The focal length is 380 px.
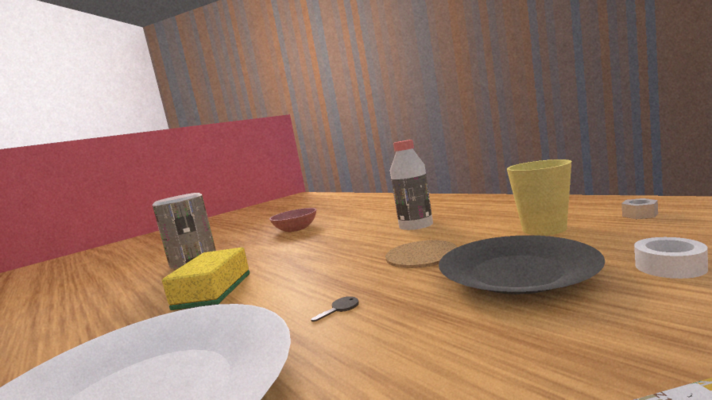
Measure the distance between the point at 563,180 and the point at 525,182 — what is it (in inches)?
1.56

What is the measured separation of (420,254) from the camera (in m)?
0.453

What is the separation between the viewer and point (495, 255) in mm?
403

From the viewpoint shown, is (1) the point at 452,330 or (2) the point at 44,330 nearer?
(1) the point at 452,330

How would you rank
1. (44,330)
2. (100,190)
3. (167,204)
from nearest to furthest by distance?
(44,330)
(167,204)
(100,190)

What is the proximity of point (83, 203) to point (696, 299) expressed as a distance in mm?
1110

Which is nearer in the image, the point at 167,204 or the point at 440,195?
the point at 167,204

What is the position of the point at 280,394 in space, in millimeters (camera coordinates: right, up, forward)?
(-50, -127, 247)

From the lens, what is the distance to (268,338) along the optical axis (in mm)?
290

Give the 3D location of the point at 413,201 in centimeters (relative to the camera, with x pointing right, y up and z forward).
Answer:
(8.7, -0.3, 57.2)

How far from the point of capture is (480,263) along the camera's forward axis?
1.291 feet

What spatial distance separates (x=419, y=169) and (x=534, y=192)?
0.570 feet

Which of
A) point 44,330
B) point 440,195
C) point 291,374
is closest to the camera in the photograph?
point 291,374

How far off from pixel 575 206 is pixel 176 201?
59.0 centimetres

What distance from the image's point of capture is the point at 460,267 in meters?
0.377

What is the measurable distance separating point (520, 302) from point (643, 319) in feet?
0.263

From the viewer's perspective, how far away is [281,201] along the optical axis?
1.143 m

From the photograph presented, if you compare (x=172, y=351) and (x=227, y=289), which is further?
(x=227, y=289)

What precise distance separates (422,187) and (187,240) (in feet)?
1.207

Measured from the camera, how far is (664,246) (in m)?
0.334

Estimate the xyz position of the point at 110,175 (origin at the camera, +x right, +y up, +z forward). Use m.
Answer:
(-0.615, 0.063, 0.948)

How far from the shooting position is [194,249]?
1.922ft

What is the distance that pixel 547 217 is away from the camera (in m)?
0.445
